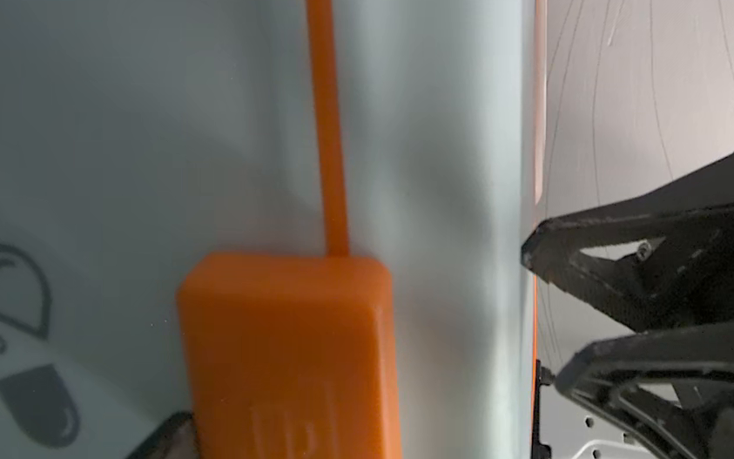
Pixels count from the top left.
Checking: how far is pixel x=677, y=102 from my camera right now?
a: 142.1 cm b: 57.8 cm c: 90.7 cm
Answer:
b
Measure pixel x=703, y=318 to pixel x=280, y=178, straight line.
a: 44.8 cm b: 15.1 cm c: 26.0 cm
Answer:
b
What's the depth of pixel x=280, y=178 in this frame?
a: 19.0 cm b: 9.6 cm
Answer:
b
what is distance of pixel x=703, y=318 to the camera
a: 18.0 cm b: 8.9 cm c: 2.2 cm d: 4.4 cm
Answer:
a
please estimate depth for pixel x=477, y=104
a: 16.9 cm b: 8.6 cm c: 2.2 cm d: 4.4 cm
Answer:
b
